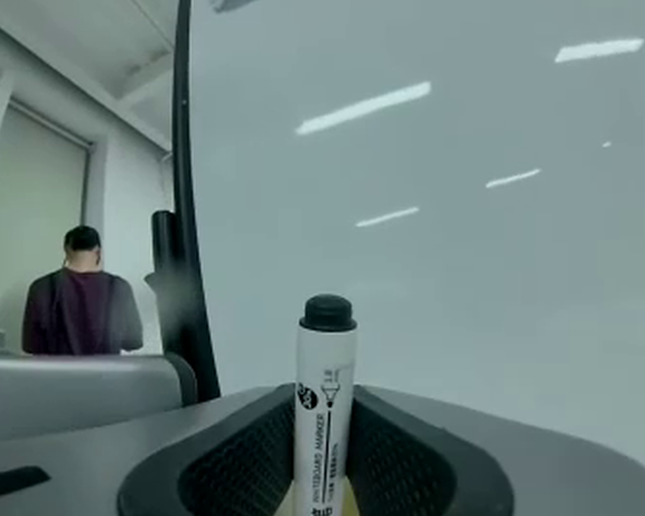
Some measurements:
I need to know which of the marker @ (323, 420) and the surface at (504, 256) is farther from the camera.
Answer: The surface at (504, 256)
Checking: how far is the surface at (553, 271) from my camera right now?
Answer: Around 17.3 centimetres
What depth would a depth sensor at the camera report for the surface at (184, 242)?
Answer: Around 23.5 centimetres
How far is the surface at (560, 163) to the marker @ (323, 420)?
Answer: Around 23.4 centimetres
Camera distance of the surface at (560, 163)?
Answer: Around 17.7 centimetres
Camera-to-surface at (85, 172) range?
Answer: Around 157.6 centimetres
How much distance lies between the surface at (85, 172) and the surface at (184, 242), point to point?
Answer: Around 205.2 centimetres
